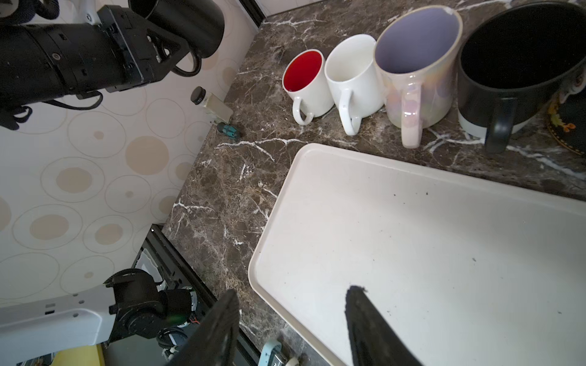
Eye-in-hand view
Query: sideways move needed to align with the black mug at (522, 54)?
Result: right by 24.3 centimeters
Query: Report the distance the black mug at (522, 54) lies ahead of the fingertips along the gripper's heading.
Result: roughly 18.3 centimeters
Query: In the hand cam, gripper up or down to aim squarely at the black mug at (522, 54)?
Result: up
